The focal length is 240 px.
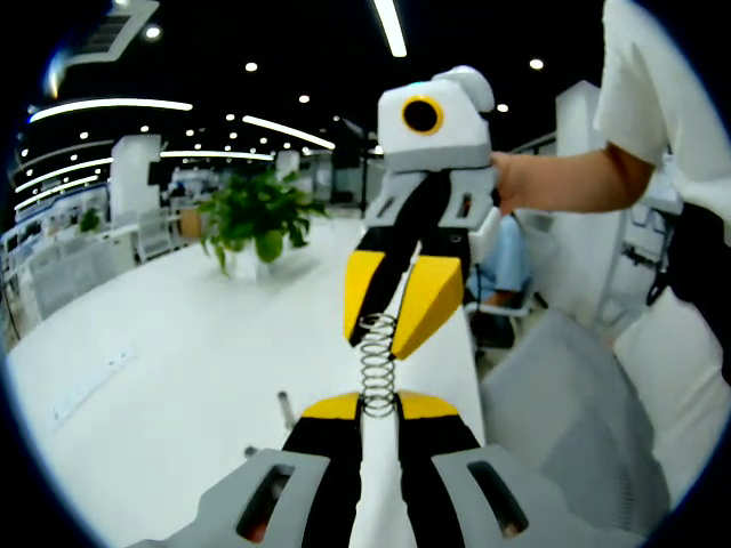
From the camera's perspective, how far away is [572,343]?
204 mm

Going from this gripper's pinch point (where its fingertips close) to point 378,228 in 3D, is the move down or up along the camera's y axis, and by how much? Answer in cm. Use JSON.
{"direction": "up", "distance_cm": 8.8}

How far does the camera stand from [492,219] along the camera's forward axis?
11.7 cm

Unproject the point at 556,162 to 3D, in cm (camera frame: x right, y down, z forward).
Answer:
(20.2, -13.0, 18.8)

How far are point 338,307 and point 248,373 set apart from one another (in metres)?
0.254

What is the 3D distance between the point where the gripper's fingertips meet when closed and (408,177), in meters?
0.142

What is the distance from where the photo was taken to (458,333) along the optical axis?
44.7cm

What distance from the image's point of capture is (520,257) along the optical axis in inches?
35.52

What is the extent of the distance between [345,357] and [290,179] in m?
0.498

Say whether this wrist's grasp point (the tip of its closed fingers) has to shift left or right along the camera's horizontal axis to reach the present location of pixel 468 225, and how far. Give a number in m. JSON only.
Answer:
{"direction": "right", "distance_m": 0.045}

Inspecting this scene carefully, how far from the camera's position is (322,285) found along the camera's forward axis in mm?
620

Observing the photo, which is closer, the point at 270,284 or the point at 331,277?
the point at 270,284

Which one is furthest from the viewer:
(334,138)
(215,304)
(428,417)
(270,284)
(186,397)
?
(334,138)

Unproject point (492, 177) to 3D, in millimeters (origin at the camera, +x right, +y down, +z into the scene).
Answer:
(76, -65, 132)

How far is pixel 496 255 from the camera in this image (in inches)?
38.76

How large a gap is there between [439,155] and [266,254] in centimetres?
52.6

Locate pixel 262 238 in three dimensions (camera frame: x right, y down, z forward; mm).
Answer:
(-275, -104, 550)

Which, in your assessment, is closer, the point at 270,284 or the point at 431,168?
the point at 431,168

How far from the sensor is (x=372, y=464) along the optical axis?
0.202 m

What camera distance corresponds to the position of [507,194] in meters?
0.192

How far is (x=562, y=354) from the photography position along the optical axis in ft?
0.691

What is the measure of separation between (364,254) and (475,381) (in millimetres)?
305

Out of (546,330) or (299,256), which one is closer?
(546,330)

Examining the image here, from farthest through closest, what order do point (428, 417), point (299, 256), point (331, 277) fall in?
point (299, 256)
point (331, 277)
point (428, 417)

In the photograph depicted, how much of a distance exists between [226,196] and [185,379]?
462 mm

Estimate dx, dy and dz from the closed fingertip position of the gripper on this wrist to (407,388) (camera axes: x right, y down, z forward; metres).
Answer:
(0.044, 0.093, 0.199)

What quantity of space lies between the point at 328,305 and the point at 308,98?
4.664m
